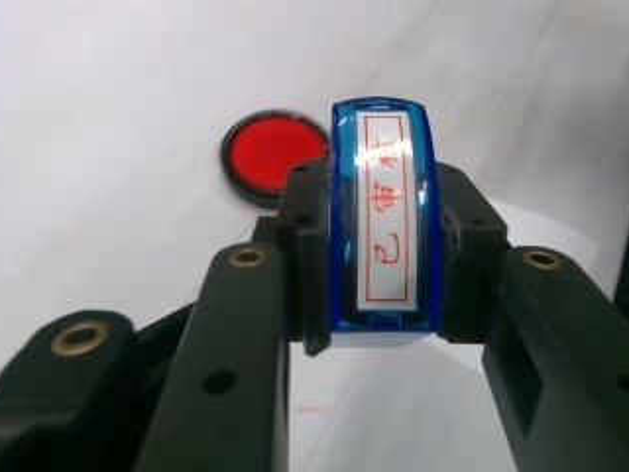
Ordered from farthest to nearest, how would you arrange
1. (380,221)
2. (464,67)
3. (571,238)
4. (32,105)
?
1. (464,67)
2. (32,105)
3. (571,238)
4. (380,221)

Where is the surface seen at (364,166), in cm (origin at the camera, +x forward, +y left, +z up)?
(9.8, -1.2, 1.6)

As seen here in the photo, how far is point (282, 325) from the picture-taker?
0.064 meters

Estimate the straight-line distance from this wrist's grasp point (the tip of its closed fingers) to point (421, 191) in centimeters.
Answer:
1.8

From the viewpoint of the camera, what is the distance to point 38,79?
0.953 feet

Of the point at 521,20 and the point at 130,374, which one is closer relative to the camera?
the point at 130,374

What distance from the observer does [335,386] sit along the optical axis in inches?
8.02

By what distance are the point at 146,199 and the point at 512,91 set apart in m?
0.269

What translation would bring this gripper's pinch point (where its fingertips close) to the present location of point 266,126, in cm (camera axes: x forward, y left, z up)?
(16.0, 4.1, 6.3)

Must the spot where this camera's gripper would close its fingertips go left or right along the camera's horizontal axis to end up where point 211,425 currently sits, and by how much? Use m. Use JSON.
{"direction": "left", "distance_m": 0.023}

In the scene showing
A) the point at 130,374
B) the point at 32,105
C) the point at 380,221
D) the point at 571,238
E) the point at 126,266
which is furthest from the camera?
the point at 32,105

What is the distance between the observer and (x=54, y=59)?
0.300 meters

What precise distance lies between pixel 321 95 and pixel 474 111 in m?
0.111

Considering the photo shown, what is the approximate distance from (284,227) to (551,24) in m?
0.391

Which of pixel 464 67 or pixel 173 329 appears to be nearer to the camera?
pixel 173 329

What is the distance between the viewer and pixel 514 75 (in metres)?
0.323

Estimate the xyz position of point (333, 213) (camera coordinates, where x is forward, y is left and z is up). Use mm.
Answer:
(96, -4, 5)

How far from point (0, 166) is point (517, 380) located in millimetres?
290

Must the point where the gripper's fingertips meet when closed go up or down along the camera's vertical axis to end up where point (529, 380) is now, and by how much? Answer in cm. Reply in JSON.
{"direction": "down", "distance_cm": 3.0}

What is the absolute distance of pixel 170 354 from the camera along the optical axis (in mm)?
75

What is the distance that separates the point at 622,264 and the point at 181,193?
0.267 meters

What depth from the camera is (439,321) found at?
3.66 inches

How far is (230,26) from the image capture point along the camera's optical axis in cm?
33.0

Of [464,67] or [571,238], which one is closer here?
[571,238]

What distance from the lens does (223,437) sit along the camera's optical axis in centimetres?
4.7

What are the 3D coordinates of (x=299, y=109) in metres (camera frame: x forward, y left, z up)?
(0.292, 0.010, 0.086)
